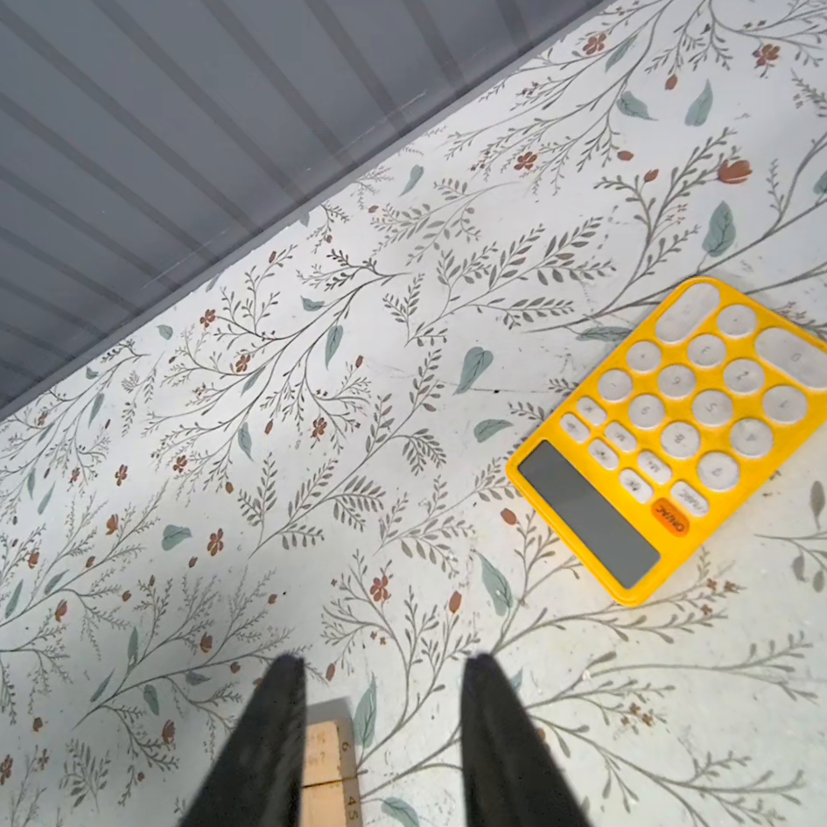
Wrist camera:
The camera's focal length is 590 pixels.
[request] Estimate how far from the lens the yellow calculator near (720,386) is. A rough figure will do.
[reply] 27 cm from the camera.
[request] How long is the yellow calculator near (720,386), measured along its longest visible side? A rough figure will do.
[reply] It measures roughly 14 cm.
